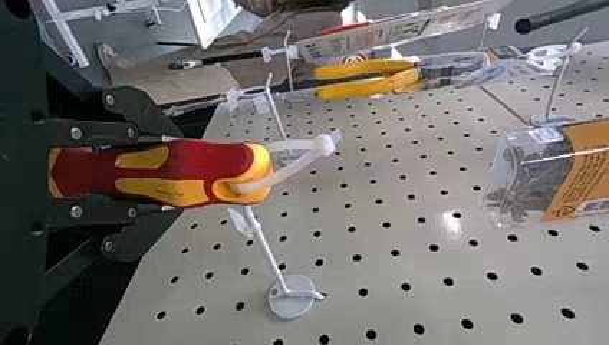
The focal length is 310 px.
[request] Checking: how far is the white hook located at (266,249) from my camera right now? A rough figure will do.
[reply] 7 in
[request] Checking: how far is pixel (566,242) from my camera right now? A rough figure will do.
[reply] 9 in
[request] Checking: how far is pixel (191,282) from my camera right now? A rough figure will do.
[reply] 9 in
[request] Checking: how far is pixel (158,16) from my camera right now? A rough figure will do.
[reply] 99 in
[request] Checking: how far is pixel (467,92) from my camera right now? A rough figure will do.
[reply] 17 in
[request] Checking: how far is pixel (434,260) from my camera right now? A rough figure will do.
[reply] 9 in
